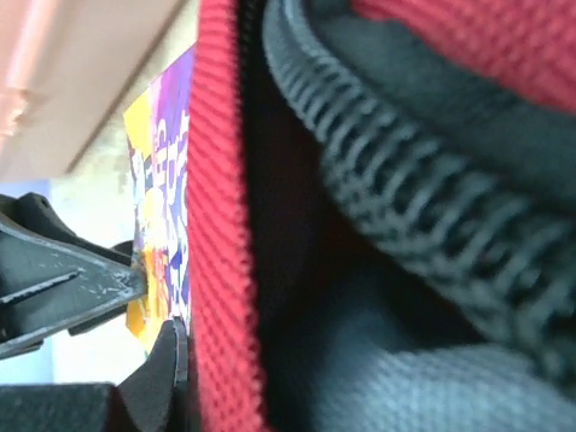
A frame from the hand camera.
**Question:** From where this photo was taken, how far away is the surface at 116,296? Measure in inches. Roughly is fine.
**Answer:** Depth: 10 inches.

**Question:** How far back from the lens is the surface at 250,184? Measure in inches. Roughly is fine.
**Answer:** I'd say 3 inches.

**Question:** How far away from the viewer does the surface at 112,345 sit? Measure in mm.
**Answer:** 575 millimetres from the camera.

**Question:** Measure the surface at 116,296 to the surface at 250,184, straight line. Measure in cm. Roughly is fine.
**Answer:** Roughly 21 centimetres in a straight line.

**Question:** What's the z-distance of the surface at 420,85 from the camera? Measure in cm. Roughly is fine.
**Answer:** Around 7 centimetres.

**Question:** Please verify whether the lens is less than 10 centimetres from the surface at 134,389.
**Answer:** Yes

